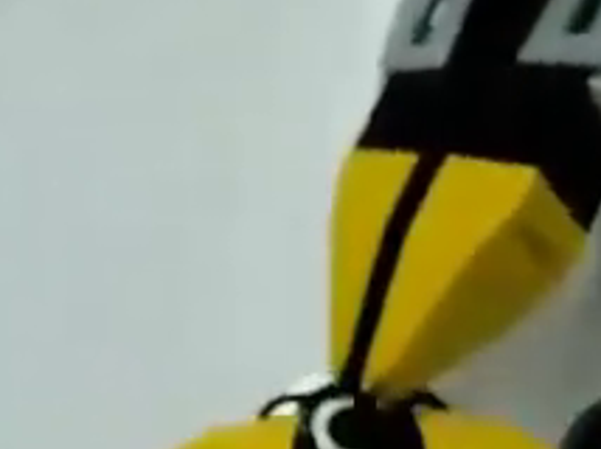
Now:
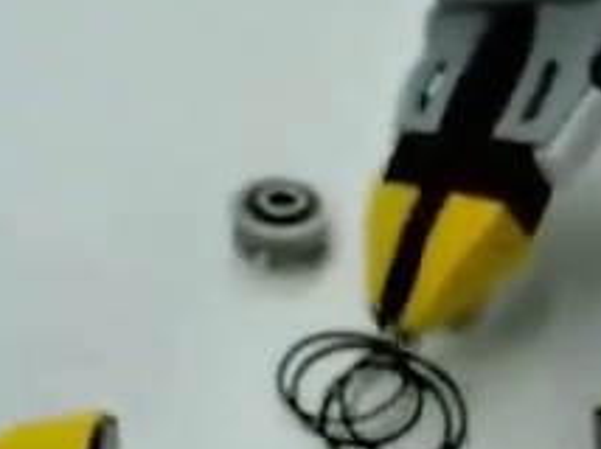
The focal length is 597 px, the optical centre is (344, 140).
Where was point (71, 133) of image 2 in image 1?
out of view
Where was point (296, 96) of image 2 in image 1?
[285, 159]
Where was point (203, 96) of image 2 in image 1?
[148, 192]
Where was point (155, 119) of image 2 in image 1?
[86, 253]
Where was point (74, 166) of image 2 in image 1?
out of view
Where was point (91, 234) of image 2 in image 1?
out of view
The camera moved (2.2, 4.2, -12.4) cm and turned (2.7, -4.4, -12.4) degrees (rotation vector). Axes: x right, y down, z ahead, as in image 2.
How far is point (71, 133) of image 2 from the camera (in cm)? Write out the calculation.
In image 1: out of view, so can't triangulate
Estimated depth: about 30.5 cm
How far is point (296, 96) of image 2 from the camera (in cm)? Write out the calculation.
In image 1: (285, 159)
Lens distortion: small
Without the rotation = (285, 159) rotated by (-2.7, 4.4, 12.4) degrees = (325, 179)
Disparity in y = 179 - 96 = 83 px
Pixels from centre = 179 - 140 = 39 px
Depth = (focal length * move down - pixels from centre * move ahead) / disparity = (597 * 4.2 - 39 * (-12.4)) / 83 = (2507.4 - (-483.6)) / 83 = 2991 / 83 = 36.0 cm
